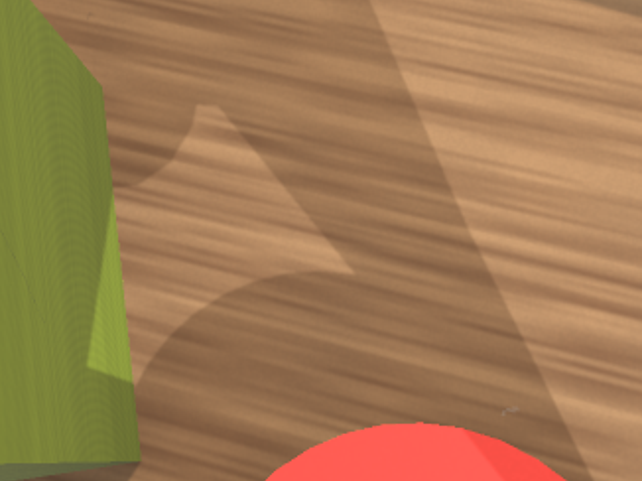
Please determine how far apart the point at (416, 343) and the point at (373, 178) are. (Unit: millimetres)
About 31 mm
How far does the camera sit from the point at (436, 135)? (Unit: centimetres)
About 17.4 cm
